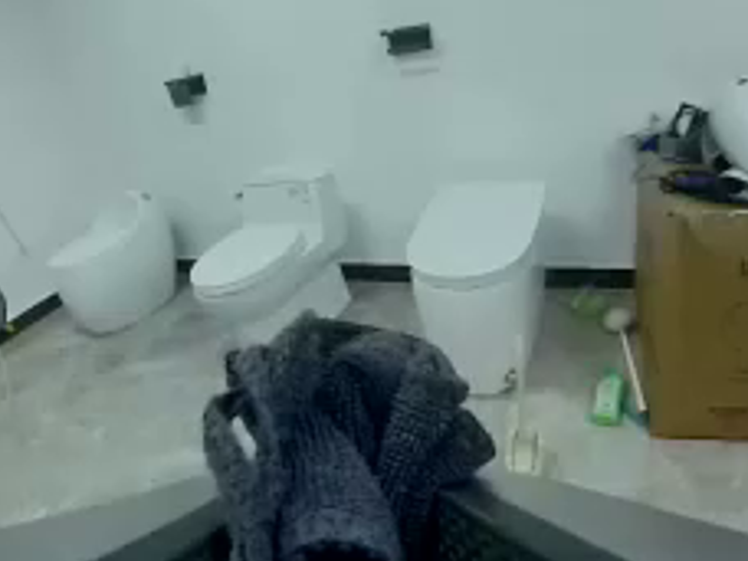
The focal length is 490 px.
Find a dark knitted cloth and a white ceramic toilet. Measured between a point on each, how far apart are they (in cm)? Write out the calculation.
Dark knitted cloth: at (359, 421), depth ≈ 9.0 cm
White ceramic toilet: at (264, 277), depth ≈ 164.2 cm
Gap in the image plane ≈ 33.6 cm
Depth gap = 164.2 − 9.0 = 155.2 cm
Total distance = √(gap in the image plane² + depth gap²) = √(33.6² + 155.2²) = 158.8 cm
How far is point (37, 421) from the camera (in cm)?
175.3
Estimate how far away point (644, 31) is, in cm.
151.5
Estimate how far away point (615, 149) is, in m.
1.707
